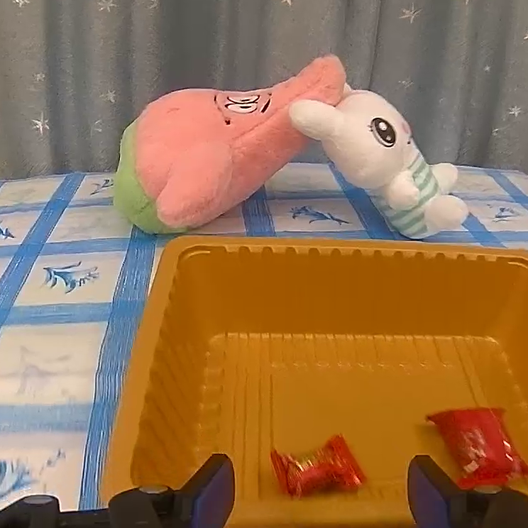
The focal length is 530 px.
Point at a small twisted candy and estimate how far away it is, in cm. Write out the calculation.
Position in the image: (316, 473)
Opposite edges: (277, 478), (356, 460)
Size in the image = sqrt((356 - 277)**2 + (478 - 460)**2) = 81 px
True size ~ 4.3 cm
Depth = focal length * true size / size in the image = 530 * 4.3 / 81 = 28.1 cm
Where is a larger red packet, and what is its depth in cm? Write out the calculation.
Position in the image: (479, 451)
Opposite edges: (452, 458), (506, 431)
Size in the image = sqrt((506 - 452)**2 + (458 - 431)**2) = 60 px
True size ~ 3.4 cm
Depth = focal length * true size / size in the image = 530 * 3.4 / 60 = 30.0 cm
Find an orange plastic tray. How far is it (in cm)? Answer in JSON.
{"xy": [352, 250], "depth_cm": 35.1}
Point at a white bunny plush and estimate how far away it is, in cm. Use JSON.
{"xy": [394, 165], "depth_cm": 45.7}
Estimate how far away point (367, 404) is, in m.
0.331
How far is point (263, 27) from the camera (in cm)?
56.1
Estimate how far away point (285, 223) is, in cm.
52.8
